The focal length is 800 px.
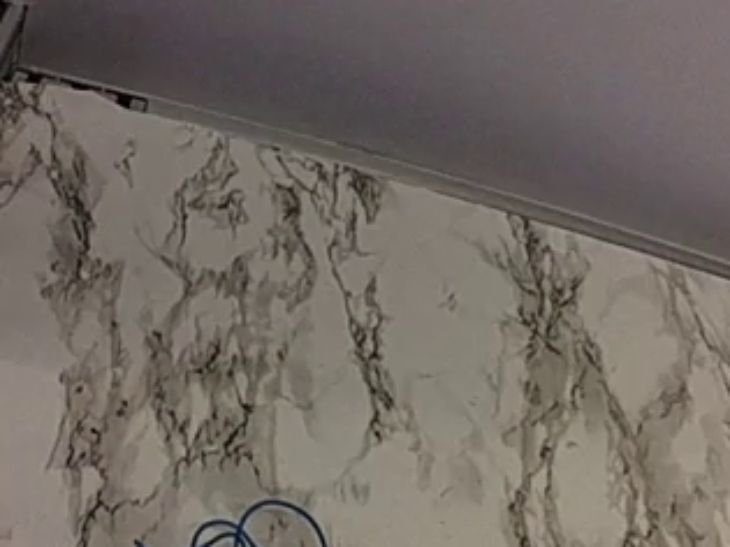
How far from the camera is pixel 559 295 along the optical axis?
506mm

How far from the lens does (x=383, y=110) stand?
1.816 ft

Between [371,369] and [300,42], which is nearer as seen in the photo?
[371,369]

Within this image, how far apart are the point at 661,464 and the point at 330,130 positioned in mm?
317

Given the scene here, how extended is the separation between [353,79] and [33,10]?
219 millimetres

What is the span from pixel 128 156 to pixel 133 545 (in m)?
0.22

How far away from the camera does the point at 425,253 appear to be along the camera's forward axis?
18.80 inches

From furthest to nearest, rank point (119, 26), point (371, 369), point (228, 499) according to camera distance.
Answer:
point (119, 26) > point (371, 369) > point (228, 499)

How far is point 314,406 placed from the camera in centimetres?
38.4

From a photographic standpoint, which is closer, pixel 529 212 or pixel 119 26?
pixel 119 26

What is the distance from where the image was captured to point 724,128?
0.57 meters

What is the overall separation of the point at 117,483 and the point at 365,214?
22.6 cm

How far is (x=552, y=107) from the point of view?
55.5 centimetres

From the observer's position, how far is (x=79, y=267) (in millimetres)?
375

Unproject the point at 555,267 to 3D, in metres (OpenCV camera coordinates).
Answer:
(0.126, -0.004, 0.520)

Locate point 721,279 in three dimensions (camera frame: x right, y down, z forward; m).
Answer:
(0.289, 0.004, 0.604)

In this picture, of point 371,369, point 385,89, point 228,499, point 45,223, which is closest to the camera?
point 228,499

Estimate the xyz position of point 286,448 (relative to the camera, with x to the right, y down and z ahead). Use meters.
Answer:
(-0.037, 0.081, 0.365)

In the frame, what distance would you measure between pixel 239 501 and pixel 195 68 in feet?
0.98

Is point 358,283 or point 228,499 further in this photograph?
point 358,283

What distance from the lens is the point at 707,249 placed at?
69.3cm

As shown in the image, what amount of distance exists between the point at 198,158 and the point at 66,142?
77mm

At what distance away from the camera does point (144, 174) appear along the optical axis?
427 millimetres
